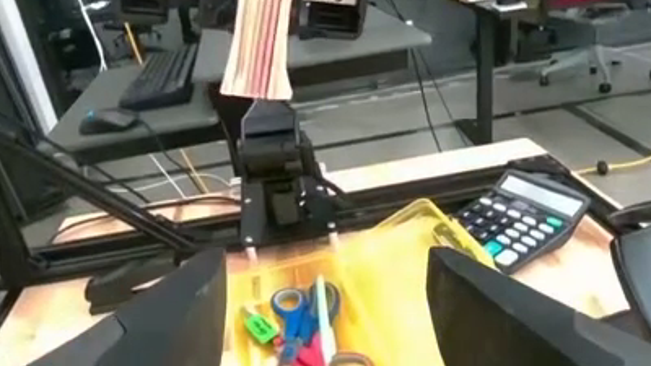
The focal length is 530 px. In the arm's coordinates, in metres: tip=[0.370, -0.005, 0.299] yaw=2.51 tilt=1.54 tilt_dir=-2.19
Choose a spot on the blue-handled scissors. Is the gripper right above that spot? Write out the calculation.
Blue-handled scissors: pixel (295, 311)
Spot straight below the gripper: below the image
Offset right in the image ~ -0.041 m
Offset up in the image ~ 0.352 m
Image right, in the arm's axes = (cos(yaw), sin(yaw)) = (cos(2.51), sin(2.51)) = (-0.807, 0.590)
Image up, in the arm's axes = (-sin(yaw), cos(yaw)) = (-0.590, -0.807)
Move = offset right * image right + offset up * image up = -0.041 * (-0.807, 0.590) + 0.352 * (-0.590, -0.807) = (-0.175, -0.308) m
New position = tip + move = (0.370, -0.005) + (-0.175, -0.308) = (0.195, -0.313) m
Length of the move = sqrt((-0.175)**2 + (-0.308)**2) = 0.354 m
Lined up (within 0.02 m)? 0.354 >= 0.02, so no
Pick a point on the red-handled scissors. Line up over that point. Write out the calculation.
Red-handled scissors: pixel (326, 361)
Spot straight below the gripper: below the image
Offset right in the image ~ -0.014 m
Offset up in the image ~ 0.278 m
Image right, in the arm's axes = (cos(yaw), sin(yaw)) = (cos(2.51), sin(2.51)) = (-0.807, 0.590)
Image up, in the arm's axes = (-sin(yaw), cos(yaw)) = (-0.590, -0.807)
Move = offset right * image right + offset up * image up = -0.014 * (-0.807, 0.590) + 0.278 * (-0.590, -0.807) = (-0.153, -0.233) m
New position = tip + move = (0.370, -0.005) + (-0.153, -0.233) = (0.217, -0.238) m
Length of the move = sqrt((-0.153)**2 + (-0.233)**2) = 0.279 m
Lined up before the move (within 0.02 m)? 0.279 >= 0.02, so no
